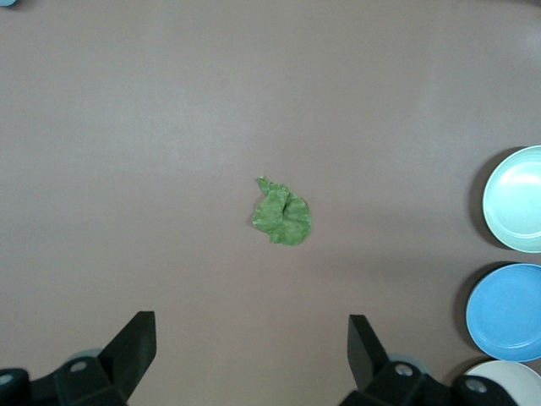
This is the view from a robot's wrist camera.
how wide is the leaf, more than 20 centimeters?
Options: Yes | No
No
